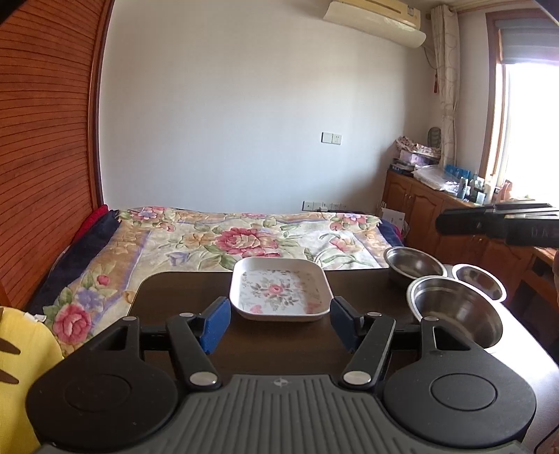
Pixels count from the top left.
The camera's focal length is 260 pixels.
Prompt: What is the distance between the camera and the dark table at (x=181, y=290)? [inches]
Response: About 15.0 in.

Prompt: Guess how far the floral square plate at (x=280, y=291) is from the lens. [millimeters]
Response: About 402 mm.

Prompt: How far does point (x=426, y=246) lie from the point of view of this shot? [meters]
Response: About 1.708 m.

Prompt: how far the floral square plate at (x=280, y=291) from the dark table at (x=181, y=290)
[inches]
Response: About 6.1 in.

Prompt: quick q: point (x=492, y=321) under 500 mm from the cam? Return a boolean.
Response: True

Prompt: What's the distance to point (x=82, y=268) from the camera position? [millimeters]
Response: About 634 mm.

